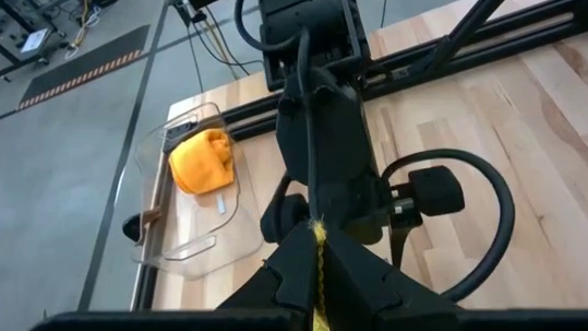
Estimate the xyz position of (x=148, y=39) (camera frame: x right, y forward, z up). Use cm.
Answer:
(-131.5, 317.7, 113.4)

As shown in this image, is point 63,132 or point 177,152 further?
point 63,132

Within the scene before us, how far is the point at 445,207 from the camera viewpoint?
11.45 inches

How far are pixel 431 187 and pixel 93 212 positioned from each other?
226.5cm

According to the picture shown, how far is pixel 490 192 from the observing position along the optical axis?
1.461ft

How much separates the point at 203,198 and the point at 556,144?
1.720ft

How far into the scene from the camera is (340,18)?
0.896 feet

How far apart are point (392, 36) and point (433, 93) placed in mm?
167

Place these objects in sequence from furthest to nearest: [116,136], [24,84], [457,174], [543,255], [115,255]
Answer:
1. [24,84]
2. [116,136]
3. [115,255]
4. [457,174]
5. [543,255]

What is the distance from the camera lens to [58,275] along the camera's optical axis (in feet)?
6.243

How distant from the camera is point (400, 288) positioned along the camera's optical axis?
65 millimetres

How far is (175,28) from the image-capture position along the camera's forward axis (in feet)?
10.221

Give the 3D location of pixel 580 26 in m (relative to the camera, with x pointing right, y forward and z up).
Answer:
(0.418, 0.527, 0.202)

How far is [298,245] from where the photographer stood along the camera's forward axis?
0.286ft

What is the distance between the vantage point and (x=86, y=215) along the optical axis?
2.113 m

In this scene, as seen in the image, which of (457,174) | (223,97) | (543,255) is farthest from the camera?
(223,97)

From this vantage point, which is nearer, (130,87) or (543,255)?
(543,255)

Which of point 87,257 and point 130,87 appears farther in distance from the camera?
point 130,87

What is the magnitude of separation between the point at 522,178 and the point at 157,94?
258.7cm

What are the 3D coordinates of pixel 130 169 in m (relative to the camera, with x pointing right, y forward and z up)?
(-1.044, 2.216, -0.028)

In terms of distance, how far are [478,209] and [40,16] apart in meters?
5.181

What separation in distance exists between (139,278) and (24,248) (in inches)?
86.01

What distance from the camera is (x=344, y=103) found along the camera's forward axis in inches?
8.81
